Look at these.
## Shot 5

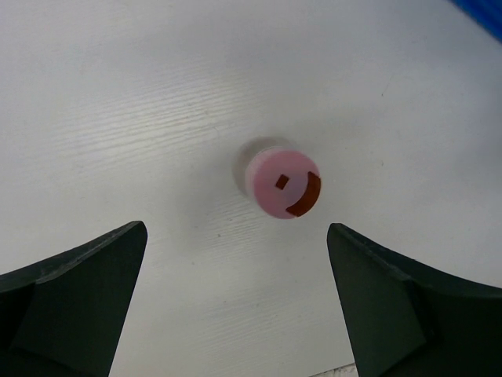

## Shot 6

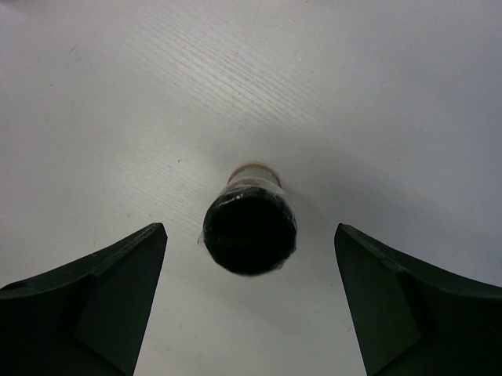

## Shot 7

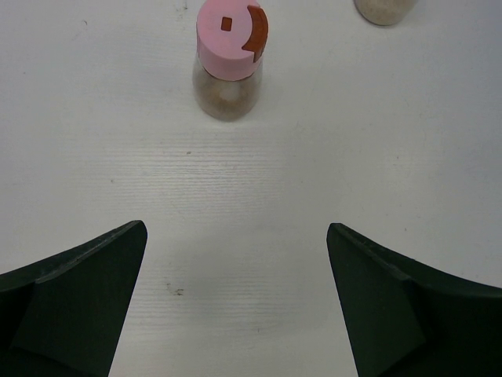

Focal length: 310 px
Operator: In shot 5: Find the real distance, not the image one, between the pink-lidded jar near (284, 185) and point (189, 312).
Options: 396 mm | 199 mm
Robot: 199 mm
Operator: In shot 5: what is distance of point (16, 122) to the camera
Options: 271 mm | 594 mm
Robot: 271 mm
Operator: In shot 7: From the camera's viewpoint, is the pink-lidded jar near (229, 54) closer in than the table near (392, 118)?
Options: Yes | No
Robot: Yes
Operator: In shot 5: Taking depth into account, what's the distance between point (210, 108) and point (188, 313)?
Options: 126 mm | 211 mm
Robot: 211 mm
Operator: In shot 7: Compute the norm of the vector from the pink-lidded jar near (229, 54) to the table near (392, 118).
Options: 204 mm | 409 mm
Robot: 204 mm
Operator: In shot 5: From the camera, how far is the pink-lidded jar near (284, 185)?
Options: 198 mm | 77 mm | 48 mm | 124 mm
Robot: 198 mm
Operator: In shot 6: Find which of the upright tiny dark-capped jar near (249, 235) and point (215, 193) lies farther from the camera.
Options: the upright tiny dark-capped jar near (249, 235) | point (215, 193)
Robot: point (215, 193)
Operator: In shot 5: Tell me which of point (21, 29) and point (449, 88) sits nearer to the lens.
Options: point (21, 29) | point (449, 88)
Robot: point (21, 29)
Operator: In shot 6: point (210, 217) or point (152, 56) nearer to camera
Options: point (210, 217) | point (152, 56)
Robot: point (210, 217)
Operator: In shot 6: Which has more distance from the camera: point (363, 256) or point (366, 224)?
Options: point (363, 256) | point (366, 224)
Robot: point (366, 224)
